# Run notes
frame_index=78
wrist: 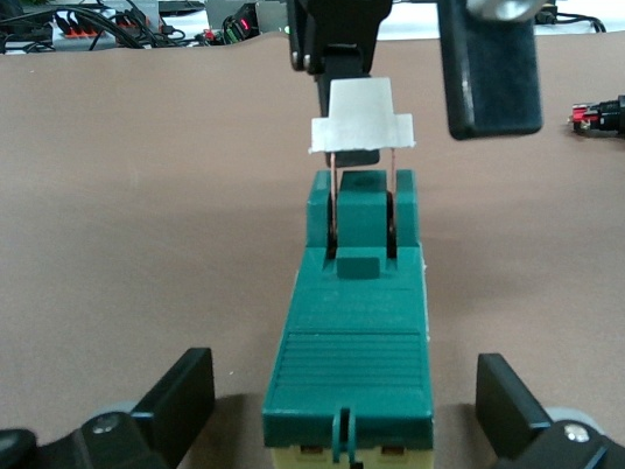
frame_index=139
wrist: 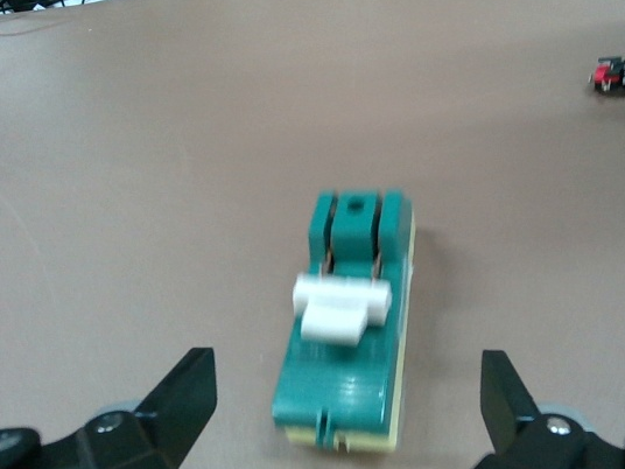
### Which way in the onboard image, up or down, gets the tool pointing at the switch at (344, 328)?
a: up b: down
a: up

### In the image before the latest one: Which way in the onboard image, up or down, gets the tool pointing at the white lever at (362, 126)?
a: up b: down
a: up

